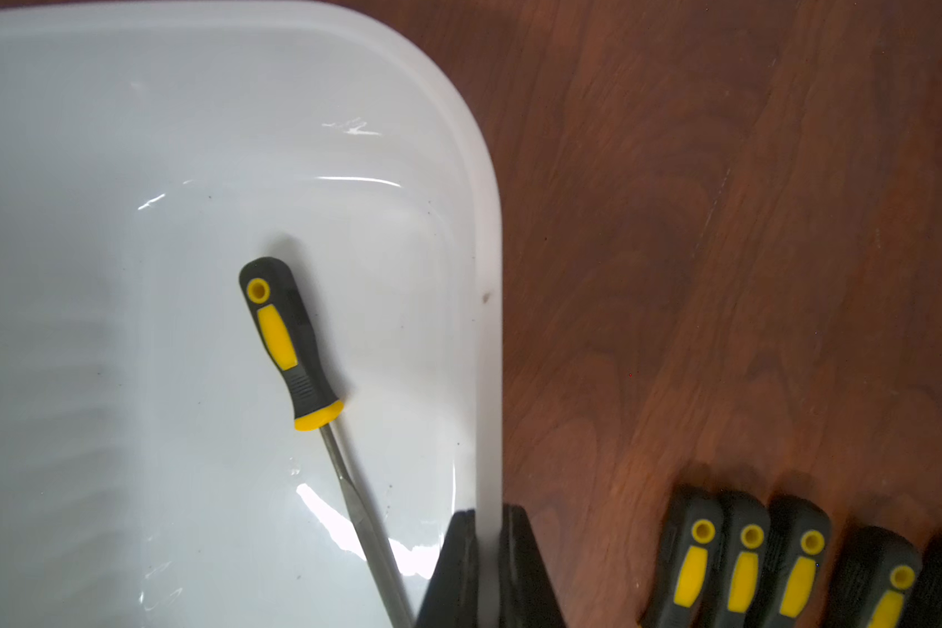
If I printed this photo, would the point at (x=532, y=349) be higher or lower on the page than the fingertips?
higher
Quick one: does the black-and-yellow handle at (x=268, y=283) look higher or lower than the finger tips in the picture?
higher
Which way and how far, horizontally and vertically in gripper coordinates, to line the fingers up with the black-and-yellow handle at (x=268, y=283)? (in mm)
left 83 mm / up 40 mm
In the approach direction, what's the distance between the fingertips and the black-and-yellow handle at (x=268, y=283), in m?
about 0.064 m
